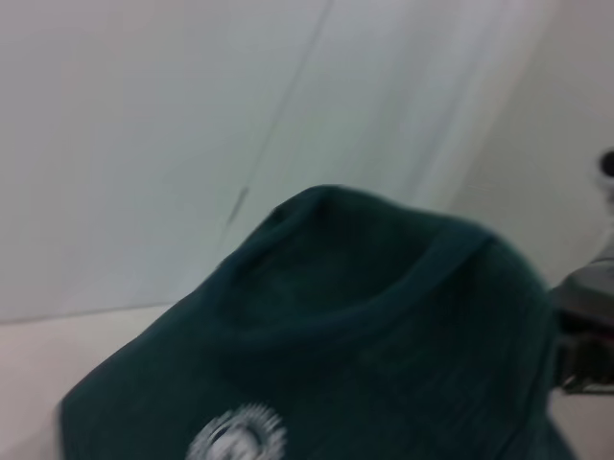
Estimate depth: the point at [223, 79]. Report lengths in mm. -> About 519 millimetres
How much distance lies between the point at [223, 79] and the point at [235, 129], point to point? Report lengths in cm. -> About 6.3 centimetres
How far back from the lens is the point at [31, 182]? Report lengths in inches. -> About 16.0 inches
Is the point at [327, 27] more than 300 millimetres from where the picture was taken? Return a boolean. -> True
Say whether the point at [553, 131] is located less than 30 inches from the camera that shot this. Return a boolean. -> False
